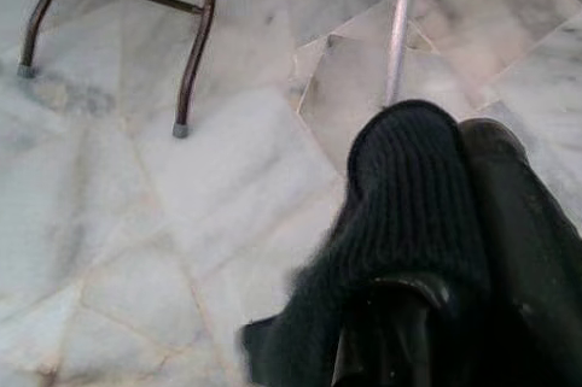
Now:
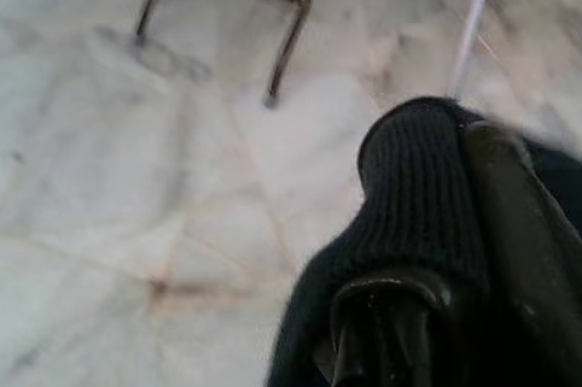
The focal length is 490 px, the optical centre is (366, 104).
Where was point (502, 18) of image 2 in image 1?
[443, 5]
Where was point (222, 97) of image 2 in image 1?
[126, 130]
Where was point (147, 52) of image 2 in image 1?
[40, 84]
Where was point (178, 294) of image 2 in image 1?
[72, 385]
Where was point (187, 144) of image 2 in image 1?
[85, 192]
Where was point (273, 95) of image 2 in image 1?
[182, 123]
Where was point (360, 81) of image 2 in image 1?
[284, 95]
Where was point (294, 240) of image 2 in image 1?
[211, 299]
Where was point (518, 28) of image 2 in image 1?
[461, 15]
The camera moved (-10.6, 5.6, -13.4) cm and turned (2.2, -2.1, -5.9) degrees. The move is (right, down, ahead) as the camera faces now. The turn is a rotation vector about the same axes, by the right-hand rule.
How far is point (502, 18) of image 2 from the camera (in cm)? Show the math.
In image 1: (443, 5)
Lens distortion: small
With the camera's turn undone = (443, 5) rotated by (-2.2, 2.1, 5.9) degrees = (470, 33)
Disparity in x = 470 - 502 = -32 px
Pixels from centre = 470 - 366 = 104 px
Depth = (focal length × move right - pixels from centre × move ahead) / disparity = (490 × (-10.6) - 104 × (-13.4)) / (-32) = (-5194 - (-1393.6)) / (-32) = -3800.4 / (-32) = 118.8 cm
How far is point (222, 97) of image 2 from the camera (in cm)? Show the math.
In image 1: (126, 130)
Lens distortion: small
With the camera's turn undone = (126, 130) rotated by (-2.2, 2.1, 5.9) degrees = (145, 125)
Disparity in x = 145 - 222 = -77 px
Pixels from centre = 145 - 366 = -221 px
Depth = (focal length × move right - pixels from centre × move ahead) / disparity = (490 × (-10.6) - (-221) × (-13.4)) / (-77) = (-5194 - 2961.4) / (-77) = -8155.4 / (-77) = 105.9 cm
